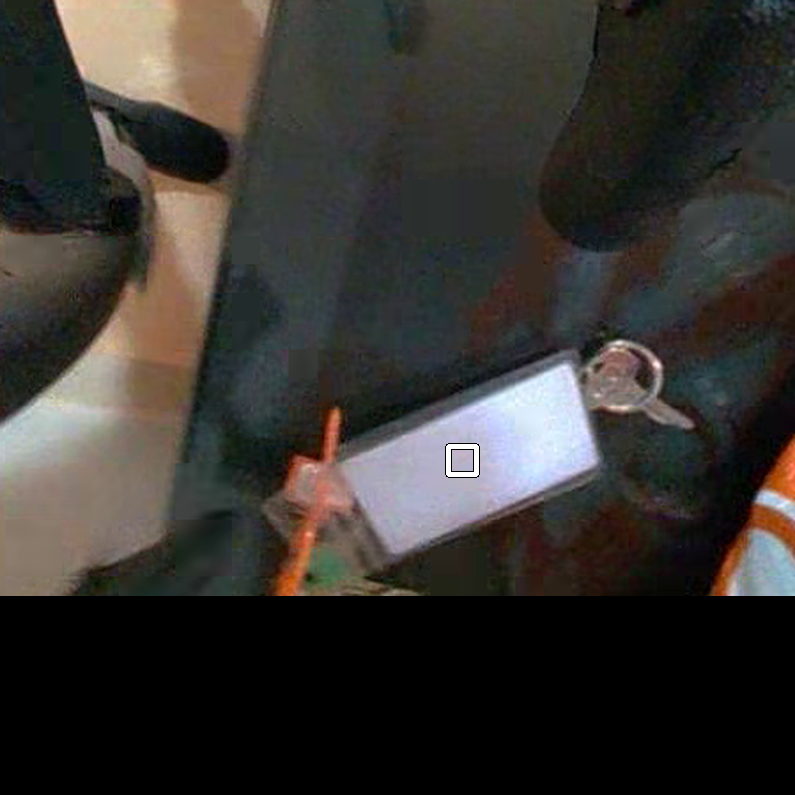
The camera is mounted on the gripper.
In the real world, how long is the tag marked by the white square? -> 8.5 cm.
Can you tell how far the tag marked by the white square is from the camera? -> 24.0 cm.
